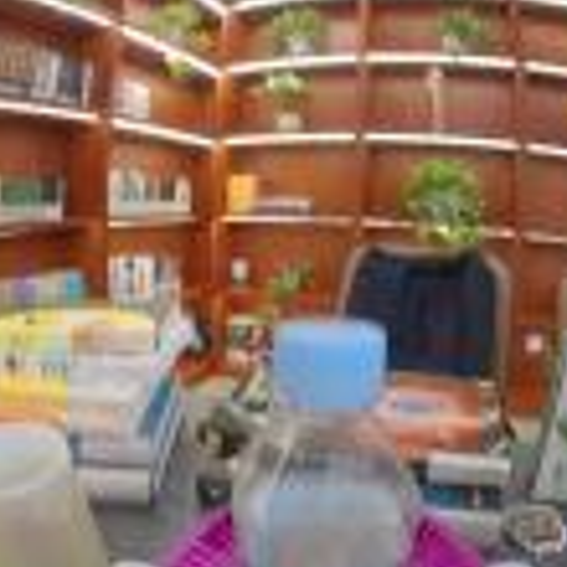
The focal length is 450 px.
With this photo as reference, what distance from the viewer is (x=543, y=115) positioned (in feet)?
6.254

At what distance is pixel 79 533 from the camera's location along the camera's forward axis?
191 mm

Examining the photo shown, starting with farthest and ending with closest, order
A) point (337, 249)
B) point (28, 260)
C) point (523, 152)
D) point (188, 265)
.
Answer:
point (188, 265)
point (337, 249)
point (523, 152)
point (28, 260)

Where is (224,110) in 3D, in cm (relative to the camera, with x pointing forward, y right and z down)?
(238.1, -34.1, -96.9)

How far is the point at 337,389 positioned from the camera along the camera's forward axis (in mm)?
96

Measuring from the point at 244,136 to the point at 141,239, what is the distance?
0.773 meters

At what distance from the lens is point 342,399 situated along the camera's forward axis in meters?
0.096

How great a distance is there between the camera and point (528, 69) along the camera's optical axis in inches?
70.49

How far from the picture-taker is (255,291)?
2.567m

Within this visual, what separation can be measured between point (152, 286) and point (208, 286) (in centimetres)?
42.5

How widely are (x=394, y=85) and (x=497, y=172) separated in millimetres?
704

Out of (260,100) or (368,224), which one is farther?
(260,100)

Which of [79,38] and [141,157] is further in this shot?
[141,157]

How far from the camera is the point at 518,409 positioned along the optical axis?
73.17 inches

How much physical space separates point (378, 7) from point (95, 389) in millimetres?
2504

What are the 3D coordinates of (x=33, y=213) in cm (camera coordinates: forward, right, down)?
(150.2, -94.8, -27.9)

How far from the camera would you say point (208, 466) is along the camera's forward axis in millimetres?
309

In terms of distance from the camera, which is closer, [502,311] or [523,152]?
[502,311]

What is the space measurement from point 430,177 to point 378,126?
18.12 inches

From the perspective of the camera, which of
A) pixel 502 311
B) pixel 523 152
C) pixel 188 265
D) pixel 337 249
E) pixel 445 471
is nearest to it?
pixel 445 471

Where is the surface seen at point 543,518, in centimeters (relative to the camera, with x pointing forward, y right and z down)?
(25.4, 18.8, 16.8)

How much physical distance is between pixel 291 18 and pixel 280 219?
1112 mm

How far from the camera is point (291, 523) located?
3.72 inches
